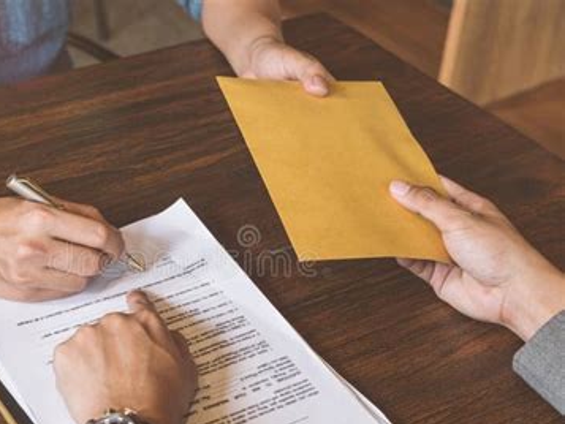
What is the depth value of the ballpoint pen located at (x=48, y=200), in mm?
approx. 960 millimeters
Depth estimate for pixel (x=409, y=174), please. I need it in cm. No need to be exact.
approx. 102 centimeters
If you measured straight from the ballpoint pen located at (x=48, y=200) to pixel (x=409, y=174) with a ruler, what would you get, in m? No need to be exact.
approx. 0.29 meters
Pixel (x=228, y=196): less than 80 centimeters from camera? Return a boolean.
false
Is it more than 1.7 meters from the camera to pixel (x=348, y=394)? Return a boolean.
false
